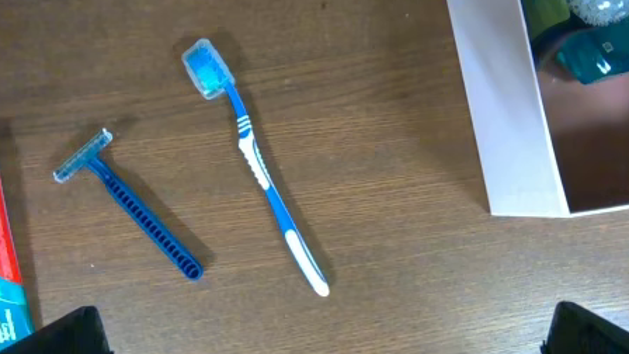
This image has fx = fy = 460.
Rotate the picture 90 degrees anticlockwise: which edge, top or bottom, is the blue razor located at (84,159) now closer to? bottom
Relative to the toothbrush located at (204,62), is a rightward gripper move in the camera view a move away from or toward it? away from
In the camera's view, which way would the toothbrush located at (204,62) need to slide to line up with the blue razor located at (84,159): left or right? left
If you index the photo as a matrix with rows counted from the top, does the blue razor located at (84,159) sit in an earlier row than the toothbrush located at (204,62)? no
